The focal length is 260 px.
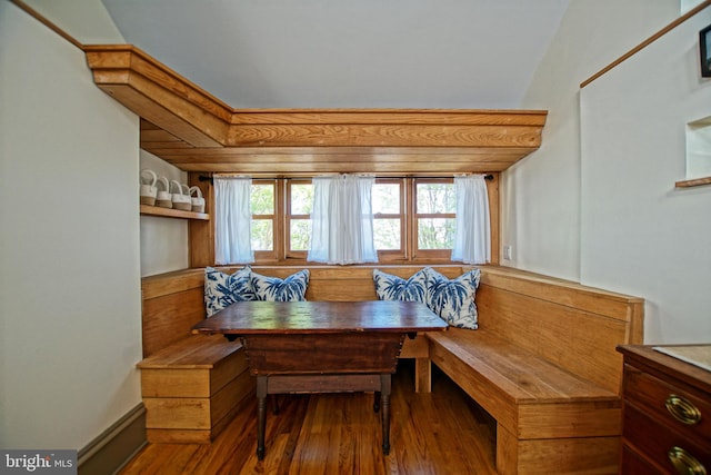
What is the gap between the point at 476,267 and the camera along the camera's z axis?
7.96ft

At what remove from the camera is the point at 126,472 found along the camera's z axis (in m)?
1.38

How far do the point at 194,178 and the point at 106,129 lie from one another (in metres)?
1.27

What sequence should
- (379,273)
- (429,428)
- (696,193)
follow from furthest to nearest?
(379,273)
(429,428)
(696,193)

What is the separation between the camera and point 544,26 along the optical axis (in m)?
1.84

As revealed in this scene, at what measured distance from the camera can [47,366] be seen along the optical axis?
1.11 meters

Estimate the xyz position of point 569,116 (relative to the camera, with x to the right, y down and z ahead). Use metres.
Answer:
(1.43, -0.81, 1.77)

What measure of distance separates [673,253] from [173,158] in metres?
3.23

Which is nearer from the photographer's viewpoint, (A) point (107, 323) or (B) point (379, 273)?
(A) point (107, 323)

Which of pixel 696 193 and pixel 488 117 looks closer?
pixel 696 193

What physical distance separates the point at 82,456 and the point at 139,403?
35 cm

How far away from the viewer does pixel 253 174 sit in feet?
8.60

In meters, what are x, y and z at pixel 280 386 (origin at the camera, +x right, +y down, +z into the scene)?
(-0.42, 0.83, 1.48)

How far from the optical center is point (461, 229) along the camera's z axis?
2619 mm

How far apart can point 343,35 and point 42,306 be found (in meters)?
2.20

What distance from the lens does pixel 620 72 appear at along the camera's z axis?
141cm

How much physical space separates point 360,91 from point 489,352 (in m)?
2.14

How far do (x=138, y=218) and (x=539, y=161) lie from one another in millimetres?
2846

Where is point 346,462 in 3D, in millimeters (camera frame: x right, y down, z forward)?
(-51, 1217, 1433)

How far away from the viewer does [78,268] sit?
1243 millimetres

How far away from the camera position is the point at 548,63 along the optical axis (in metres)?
1.94

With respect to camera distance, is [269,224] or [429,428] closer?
[429,428]

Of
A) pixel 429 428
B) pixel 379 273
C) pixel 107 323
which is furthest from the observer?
pixel 379 273
